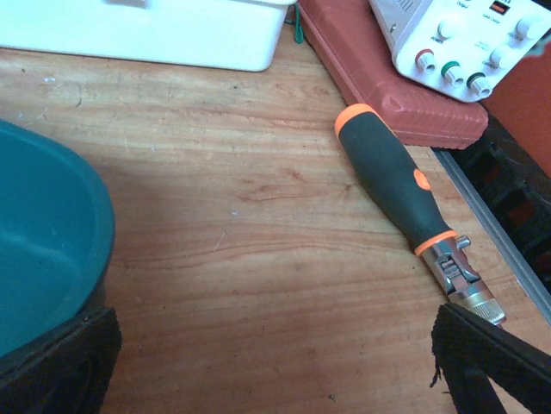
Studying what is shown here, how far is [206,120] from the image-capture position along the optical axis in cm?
25.4

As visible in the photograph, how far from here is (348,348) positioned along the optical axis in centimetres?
16.8

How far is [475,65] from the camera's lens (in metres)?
0.261

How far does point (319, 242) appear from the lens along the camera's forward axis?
20.6 centimetres

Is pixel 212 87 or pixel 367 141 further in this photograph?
pixel 212 87

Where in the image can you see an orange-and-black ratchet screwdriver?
[398, 194]

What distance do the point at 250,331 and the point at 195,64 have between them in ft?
0.762

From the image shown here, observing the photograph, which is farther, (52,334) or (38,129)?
(38,129)

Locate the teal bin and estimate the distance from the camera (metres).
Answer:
[43,250], 0.157 metres

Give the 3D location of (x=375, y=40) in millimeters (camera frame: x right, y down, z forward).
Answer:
(99, -159, 320)

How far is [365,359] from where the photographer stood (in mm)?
167

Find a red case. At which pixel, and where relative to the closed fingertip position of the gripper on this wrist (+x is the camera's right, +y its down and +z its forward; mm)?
(387, 86), offset (91, -128, 171)

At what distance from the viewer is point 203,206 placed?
203mm

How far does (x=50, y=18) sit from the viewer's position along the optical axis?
0.779 ft

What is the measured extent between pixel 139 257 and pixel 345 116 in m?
0.172

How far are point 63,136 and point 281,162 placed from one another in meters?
0.144

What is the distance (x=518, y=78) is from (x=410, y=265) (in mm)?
247

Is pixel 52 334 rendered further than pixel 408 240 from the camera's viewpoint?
No

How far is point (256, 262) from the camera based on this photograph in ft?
0.613

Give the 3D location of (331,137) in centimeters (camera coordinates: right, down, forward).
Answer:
(4.8, -5.6, 27.8)
